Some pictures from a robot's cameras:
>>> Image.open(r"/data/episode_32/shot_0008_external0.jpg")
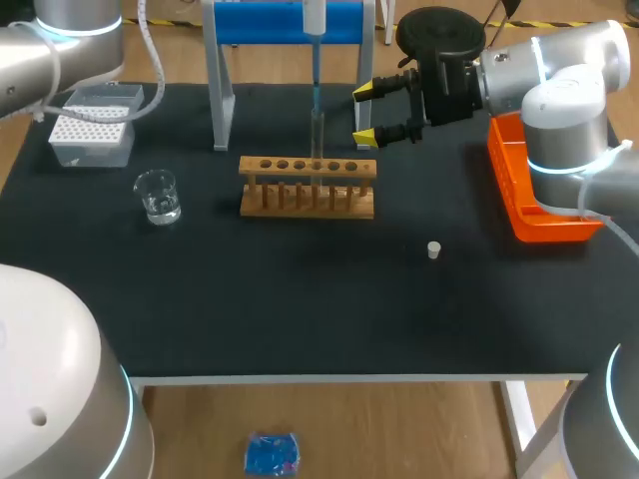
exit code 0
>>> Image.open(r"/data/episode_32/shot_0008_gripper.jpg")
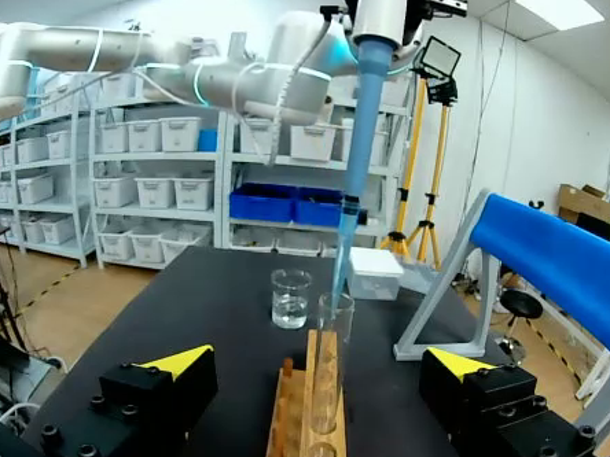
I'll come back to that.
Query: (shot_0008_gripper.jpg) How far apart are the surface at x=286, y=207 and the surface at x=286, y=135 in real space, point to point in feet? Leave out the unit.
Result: 1.6
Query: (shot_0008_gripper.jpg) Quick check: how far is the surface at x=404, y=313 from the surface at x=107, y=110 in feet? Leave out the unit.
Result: 9.0
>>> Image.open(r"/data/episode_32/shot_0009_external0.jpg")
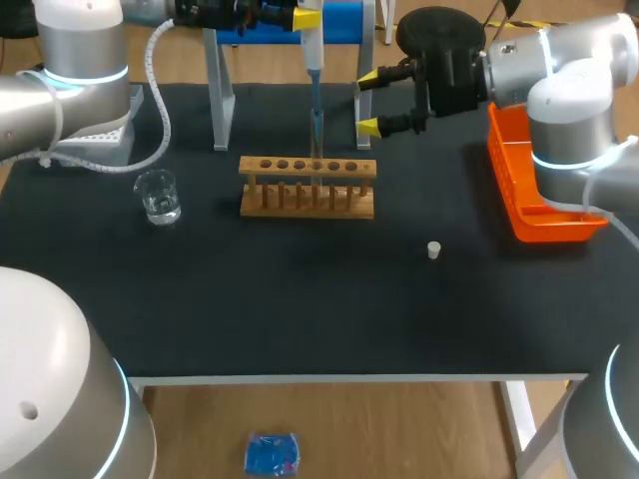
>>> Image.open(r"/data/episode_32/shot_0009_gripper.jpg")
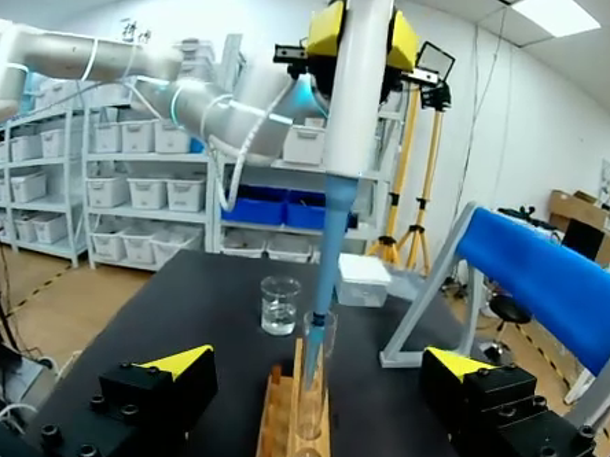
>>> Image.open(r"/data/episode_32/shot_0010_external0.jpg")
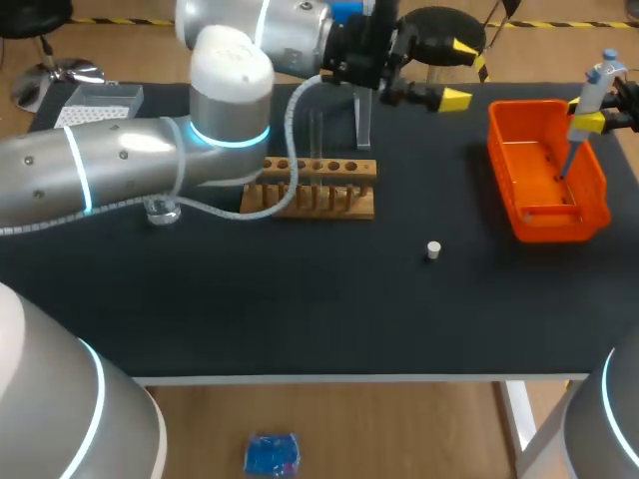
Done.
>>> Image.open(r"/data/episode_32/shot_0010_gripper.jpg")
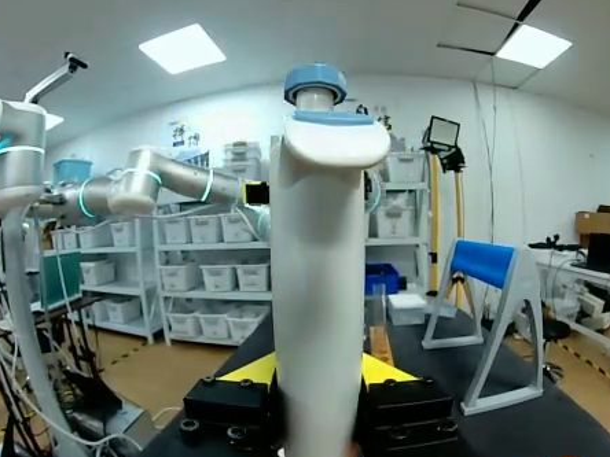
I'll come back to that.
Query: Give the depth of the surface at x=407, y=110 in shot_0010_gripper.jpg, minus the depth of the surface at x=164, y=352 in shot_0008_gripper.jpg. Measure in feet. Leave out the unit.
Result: 7.3
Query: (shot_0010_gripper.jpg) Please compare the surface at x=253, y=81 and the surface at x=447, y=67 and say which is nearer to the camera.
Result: surface at x=447, y=67
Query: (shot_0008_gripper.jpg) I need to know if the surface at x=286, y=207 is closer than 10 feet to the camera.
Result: Yes.
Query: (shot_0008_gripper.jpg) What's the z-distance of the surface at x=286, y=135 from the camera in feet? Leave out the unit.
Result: 6.1
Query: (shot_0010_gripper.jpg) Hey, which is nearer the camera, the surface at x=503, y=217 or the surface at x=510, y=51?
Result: surface at x=510, y=51
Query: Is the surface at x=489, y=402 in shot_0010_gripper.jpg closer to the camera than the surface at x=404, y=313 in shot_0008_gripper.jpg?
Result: Yes.
